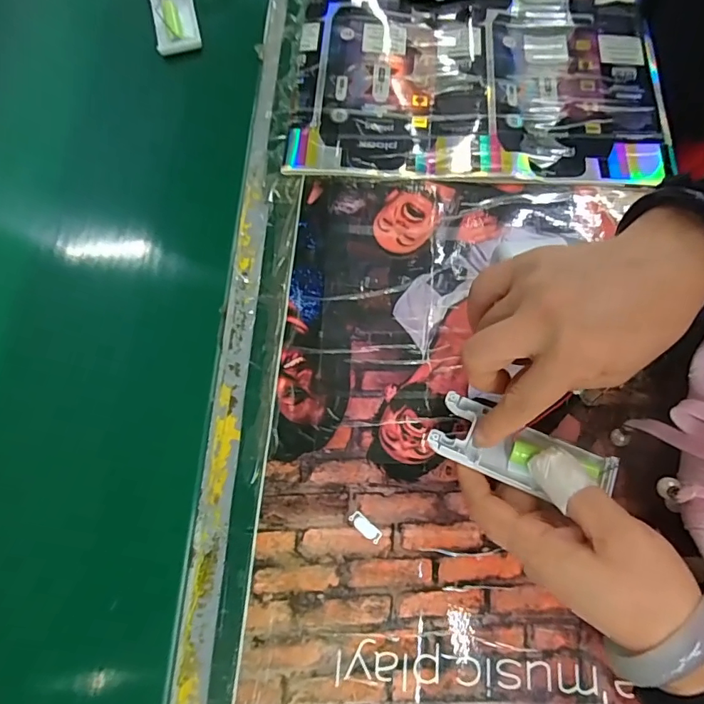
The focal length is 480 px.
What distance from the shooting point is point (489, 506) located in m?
0.255

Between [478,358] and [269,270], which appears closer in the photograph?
[478,358]

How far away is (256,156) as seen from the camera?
0.420 m

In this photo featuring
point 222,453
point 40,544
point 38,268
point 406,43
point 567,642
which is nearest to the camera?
point 567,642

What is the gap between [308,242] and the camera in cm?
38.3

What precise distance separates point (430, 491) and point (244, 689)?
0.156m

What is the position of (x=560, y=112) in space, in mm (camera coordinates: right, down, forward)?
(179, -204, 412)

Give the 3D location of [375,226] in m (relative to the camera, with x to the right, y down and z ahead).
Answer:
(0.020, -0.097, 0.383)

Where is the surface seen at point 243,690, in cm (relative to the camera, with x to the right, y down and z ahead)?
(-6.2, 19.4, 27.2)

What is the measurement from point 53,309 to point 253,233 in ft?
1.573

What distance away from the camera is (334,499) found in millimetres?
308

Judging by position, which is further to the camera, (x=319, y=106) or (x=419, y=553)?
(x=319, y=106)

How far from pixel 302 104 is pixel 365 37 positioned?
0.095m

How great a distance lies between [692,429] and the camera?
247mm

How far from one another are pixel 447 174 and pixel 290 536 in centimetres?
29.9

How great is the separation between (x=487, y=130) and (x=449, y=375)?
0.217 m

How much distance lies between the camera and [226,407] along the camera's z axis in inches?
13.47

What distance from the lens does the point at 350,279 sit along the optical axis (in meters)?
0.367

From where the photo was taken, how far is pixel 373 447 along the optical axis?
0.319 metres

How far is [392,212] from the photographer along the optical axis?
1.269ft

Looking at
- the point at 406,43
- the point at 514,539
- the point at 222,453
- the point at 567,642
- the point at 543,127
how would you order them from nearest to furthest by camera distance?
the point at 514,539
the point at 567,642
the point at 222,453
the point at 543,127
the point at 406,43

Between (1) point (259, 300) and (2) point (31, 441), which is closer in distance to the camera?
(1) point (259, 300)

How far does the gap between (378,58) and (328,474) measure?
0.367m
